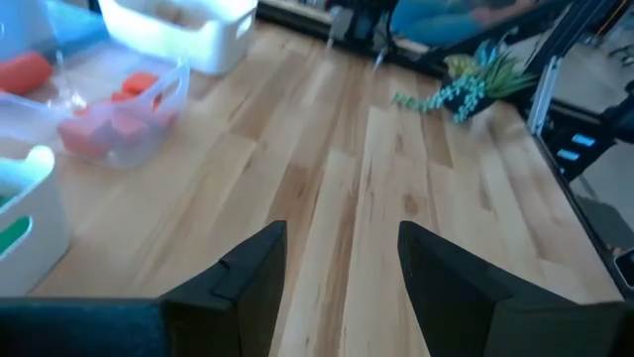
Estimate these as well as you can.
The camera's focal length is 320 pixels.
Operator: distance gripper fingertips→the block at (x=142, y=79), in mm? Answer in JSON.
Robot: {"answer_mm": 352}
